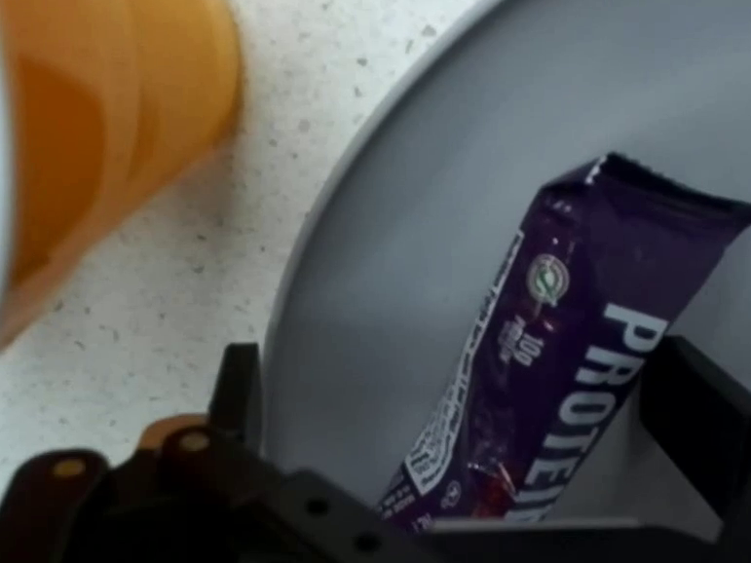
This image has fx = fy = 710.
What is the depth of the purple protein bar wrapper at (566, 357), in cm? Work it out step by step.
Real size ≈ 3.5 cm
Endpoints: (487, 299), (624, 400)
Apparent size = √((624 - 487)² + (400 - 299)²) = 170 px
Distance = focal length × real size / apparent size = 710 × 3.5 / 170 = 14.6 cm
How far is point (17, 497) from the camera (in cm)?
9.8
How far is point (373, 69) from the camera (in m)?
0.16
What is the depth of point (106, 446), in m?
0.21
